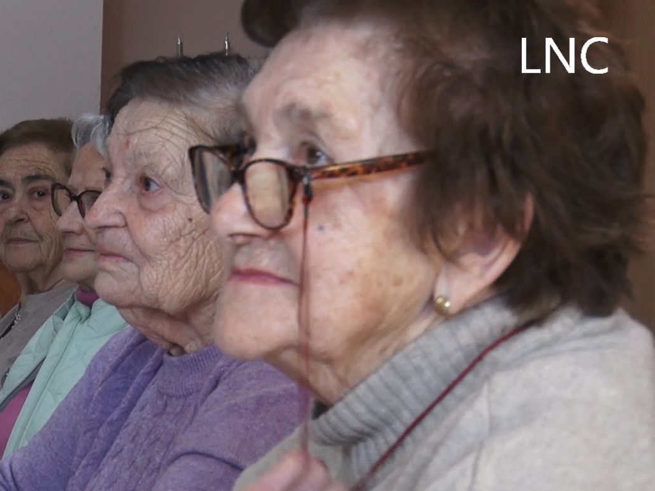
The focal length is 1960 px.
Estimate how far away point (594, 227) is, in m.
1.209
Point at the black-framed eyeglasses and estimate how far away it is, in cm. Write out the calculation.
Pixel: (274, 178)
Edge pixels: (197, 183), (427, 156)
Apparent span = √((427 − 197)² + (183 − 156)²) = 232 px
Real span ≈ 15.1 cm
Depth = focal length × real span / apparent span = 1960 × 15.1 / 232 = 127.6 cm
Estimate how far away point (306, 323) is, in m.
1.258
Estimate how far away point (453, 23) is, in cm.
120.3
